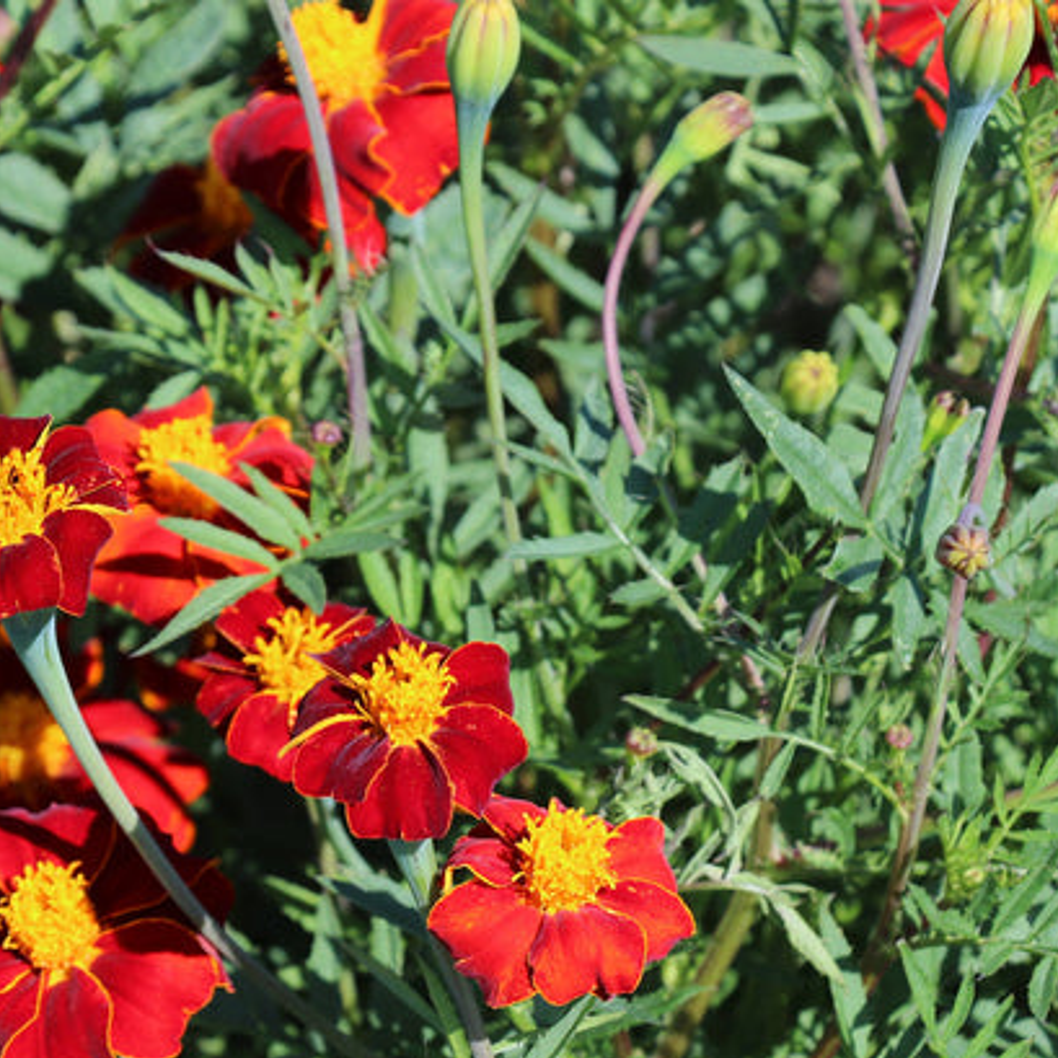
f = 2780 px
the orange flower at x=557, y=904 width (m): 0.029
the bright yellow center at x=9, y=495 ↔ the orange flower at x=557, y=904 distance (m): 0.079
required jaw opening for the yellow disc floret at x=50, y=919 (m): 0.014
